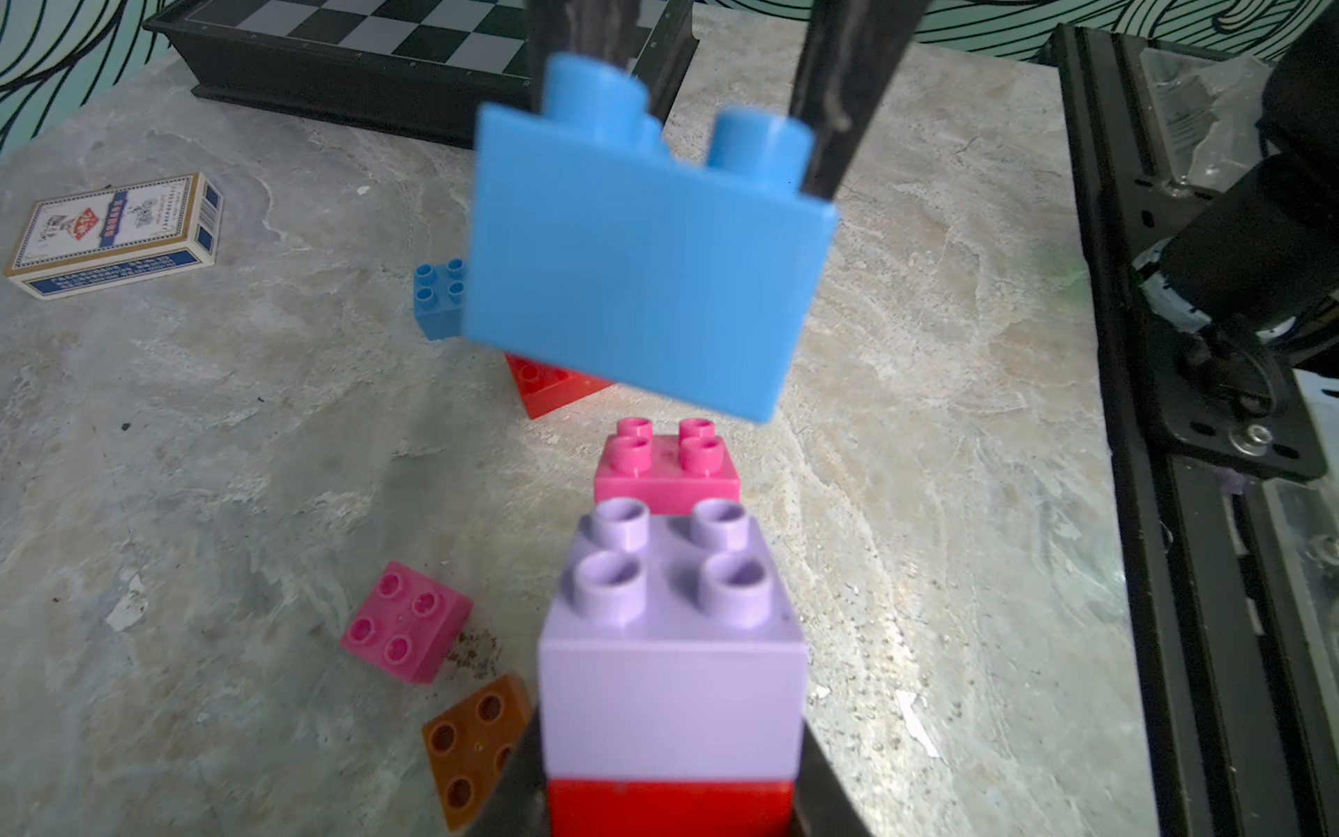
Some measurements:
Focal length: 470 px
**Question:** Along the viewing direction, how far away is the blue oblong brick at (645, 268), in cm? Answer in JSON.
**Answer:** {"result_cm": 5.3}

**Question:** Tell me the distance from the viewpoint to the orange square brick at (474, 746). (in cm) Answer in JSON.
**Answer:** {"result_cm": 15.5}

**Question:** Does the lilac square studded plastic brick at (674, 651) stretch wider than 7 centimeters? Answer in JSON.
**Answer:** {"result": false}

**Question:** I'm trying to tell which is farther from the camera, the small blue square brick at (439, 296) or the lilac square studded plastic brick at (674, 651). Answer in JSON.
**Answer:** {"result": "small blue square brick"}

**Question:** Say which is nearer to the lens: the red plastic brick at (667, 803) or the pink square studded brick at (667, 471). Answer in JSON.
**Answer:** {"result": "red plastic brick"}

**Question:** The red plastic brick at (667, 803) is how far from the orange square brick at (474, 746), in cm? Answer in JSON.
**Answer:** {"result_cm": 13.0}

